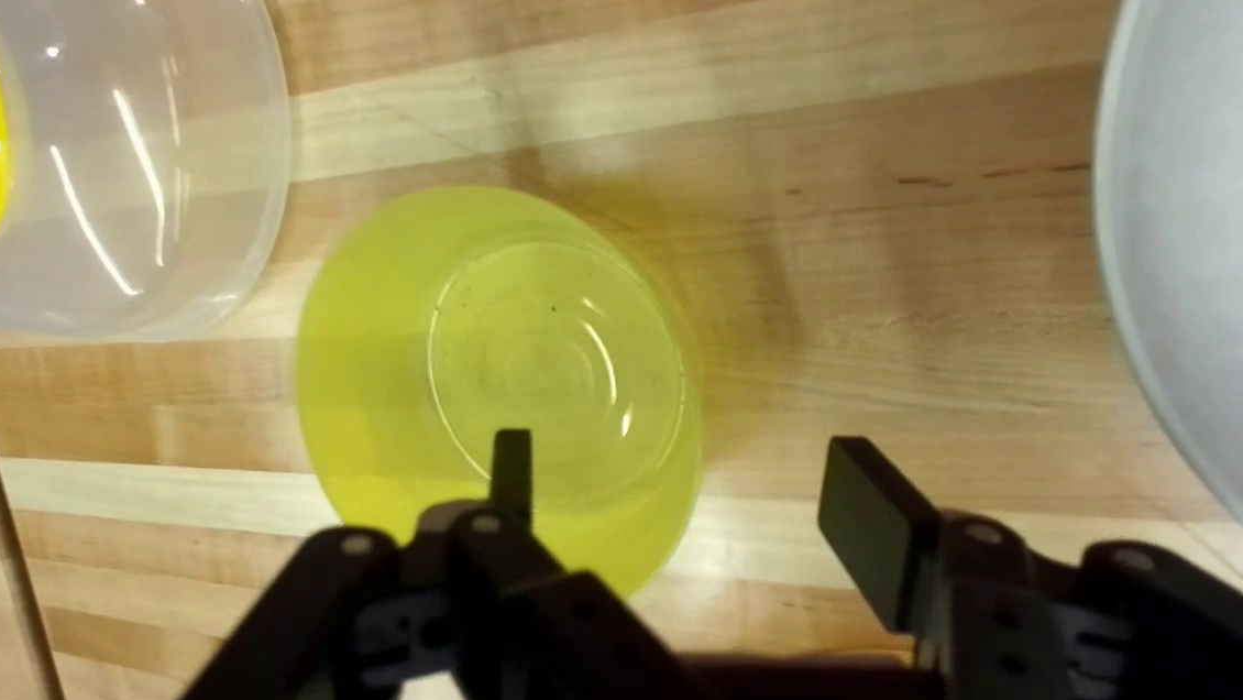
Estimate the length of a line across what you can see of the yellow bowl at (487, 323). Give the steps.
Actual size ≈ 12.6 cm
Edges: (300, 328), (699, 424)
Apparent size = √((699 − 300)² + (424 − 328)²) = 410 px
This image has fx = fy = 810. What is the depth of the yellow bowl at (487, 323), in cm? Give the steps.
Distance from the camera = focal length × actual size / apparent size = 810 × 12.6 / 410 = 24.9 cm
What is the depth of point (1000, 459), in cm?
20.3
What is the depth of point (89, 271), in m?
0.290
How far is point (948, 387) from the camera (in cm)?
20.4
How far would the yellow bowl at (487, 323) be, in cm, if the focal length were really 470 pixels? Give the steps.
Distance from the camera = focal length × actual size / apparent size = 470 × 12.6 / 410 = 14.4 cm
